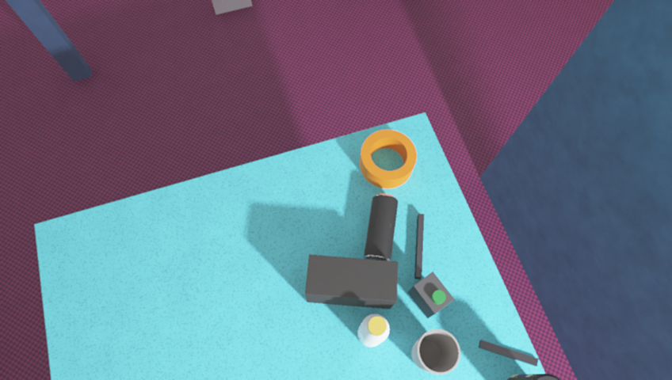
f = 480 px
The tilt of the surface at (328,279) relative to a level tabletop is 0°.
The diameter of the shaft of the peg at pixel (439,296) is 2.3cm.
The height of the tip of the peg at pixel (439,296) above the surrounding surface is 1.2cm.
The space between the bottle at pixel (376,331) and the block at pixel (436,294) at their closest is 8.1cm.
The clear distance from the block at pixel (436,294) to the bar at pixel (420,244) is 0.5cm.
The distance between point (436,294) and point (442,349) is 10.9cm.
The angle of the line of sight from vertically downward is 22°.
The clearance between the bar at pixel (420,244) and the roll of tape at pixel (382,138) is 7.5cm.
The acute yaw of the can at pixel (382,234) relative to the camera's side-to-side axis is 80°.
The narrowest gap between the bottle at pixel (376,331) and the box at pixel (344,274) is 2.3cm.
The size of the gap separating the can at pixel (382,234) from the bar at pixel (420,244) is 4.5cm.
